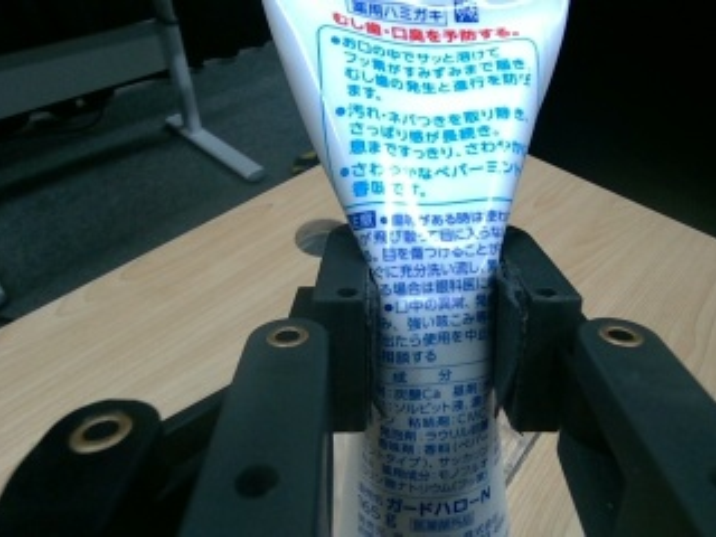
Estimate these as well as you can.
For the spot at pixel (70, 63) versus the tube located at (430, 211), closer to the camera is the tube located at (430, 211).
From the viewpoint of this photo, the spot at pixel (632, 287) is 0.374 m away.
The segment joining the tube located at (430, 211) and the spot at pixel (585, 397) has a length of 0.041 m.
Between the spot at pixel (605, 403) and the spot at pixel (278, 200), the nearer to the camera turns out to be the spot at pixel (605, 403).
